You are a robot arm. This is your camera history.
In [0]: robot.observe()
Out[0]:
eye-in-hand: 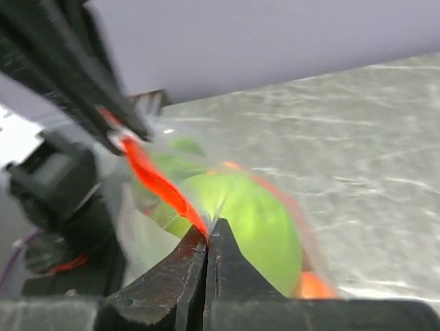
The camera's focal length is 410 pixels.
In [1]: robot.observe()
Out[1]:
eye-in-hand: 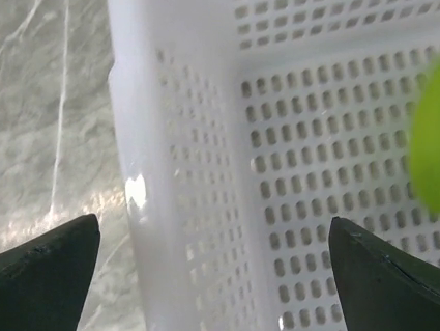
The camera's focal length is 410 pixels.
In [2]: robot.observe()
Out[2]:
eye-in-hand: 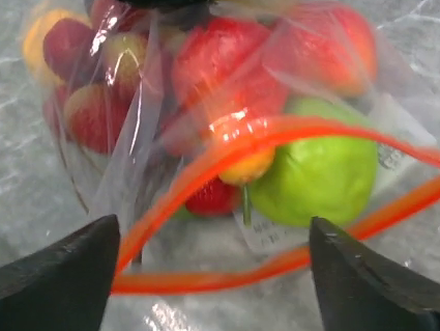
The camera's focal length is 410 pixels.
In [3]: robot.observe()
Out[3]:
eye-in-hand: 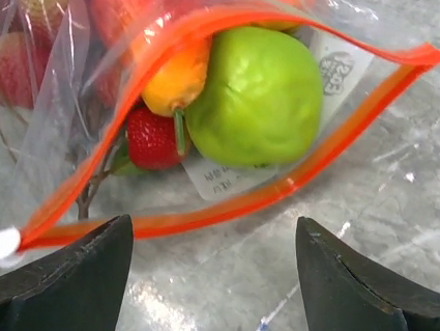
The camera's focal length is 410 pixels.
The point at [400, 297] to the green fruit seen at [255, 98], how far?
About 12.7 cm
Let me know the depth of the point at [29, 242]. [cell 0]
About 53.1 cm
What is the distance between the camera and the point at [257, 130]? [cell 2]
About 17.4 cm
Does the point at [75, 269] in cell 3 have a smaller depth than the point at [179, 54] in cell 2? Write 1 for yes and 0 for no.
1
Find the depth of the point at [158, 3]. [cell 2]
About 22.1 cm
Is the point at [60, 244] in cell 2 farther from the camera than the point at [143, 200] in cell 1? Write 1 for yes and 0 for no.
0
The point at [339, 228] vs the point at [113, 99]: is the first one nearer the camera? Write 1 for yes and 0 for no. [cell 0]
0
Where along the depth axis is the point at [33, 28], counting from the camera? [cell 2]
About 28.5 cm
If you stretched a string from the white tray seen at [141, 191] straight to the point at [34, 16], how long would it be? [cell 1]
About 19.2 cm
